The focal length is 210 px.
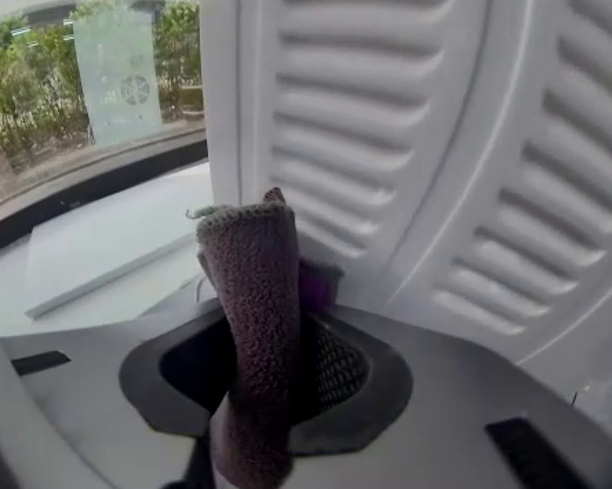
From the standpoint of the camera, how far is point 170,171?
0.380 metres

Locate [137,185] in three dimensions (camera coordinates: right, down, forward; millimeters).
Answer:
(-343, -109, 328)

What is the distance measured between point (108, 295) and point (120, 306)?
2.7cm

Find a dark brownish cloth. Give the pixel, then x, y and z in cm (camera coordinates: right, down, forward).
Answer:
(257, 320), at (-1.8, 3.0, 7.9)

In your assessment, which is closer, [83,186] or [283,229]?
[283,229]

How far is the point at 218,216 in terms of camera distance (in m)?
0.071

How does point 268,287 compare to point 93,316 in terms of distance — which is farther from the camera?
point 93,316

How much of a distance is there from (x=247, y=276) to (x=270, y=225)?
20 millimetres

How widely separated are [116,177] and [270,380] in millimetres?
448

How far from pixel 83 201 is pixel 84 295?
211 millimetres

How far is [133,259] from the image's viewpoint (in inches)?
8.89

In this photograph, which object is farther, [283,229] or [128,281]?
[128,281]

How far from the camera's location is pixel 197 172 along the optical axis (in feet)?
1.287

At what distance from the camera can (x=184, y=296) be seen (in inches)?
8.99

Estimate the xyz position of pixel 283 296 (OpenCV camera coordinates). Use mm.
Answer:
(-8, 20, 81)

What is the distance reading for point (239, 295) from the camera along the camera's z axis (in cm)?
7.6

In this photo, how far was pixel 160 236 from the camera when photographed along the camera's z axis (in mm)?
263

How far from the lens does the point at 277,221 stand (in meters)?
0.074
